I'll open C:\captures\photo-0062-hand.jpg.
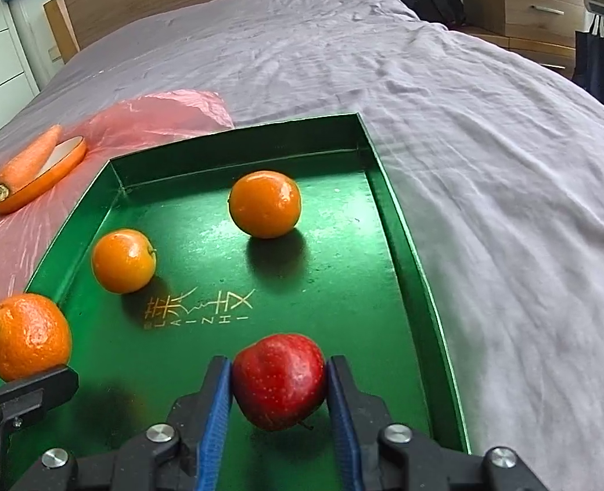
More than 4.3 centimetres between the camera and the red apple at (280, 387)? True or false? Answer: true
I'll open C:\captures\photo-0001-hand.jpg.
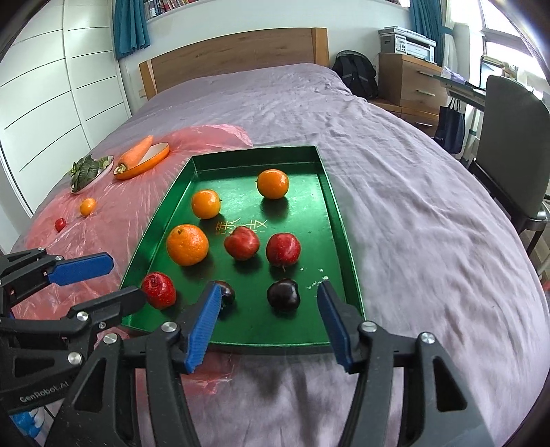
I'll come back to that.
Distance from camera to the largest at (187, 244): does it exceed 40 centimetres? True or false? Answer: false
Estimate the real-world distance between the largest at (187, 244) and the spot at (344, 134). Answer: 40.5 centimetres
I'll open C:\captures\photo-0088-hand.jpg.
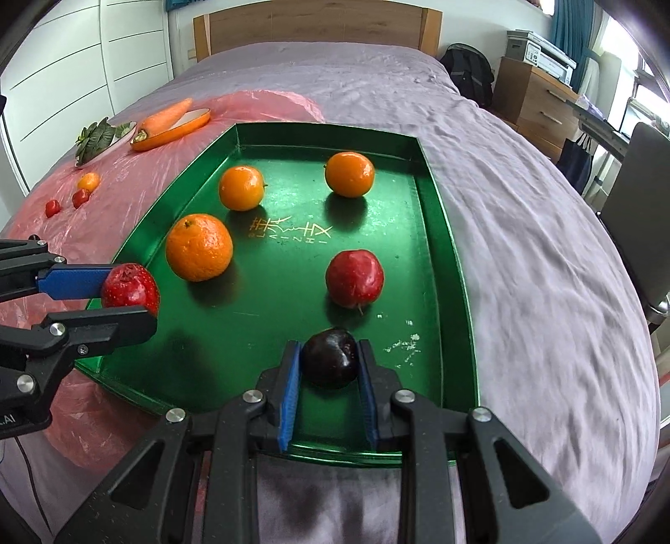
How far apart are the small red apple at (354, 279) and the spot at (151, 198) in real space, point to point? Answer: 22.7 centimetres
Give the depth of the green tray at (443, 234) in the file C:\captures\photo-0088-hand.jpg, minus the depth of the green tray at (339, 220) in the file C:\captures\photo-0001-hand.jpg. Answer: -4.5 centimetres
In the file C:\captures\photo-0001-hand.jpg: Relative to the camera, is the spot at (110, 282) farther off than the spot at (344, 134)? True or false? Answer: false
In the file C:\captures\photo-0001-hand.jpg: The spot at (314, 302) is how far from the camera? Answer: 17.8 centimetres
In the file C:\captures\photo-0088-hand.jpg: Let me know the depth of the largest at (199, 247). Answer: 13.6 centimetres
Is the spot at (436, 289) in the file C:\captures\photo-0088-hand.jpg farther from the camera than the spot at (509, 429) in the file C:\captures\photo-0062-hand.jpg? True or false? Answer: true
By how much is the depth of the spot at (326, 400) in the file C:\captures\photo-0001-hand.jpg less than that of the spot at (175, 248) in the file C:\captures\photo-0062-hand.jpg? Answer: 11.4 centimetres
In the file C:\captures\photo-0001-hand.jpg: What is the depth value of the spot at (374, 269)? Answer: 18.4 centimetres
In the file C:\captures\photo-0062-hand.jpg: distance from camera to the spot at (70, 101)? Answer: 74.4 centimetres
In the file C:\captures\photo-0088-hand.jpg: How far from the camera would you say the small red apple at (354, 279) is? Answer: 13.3 centimetres
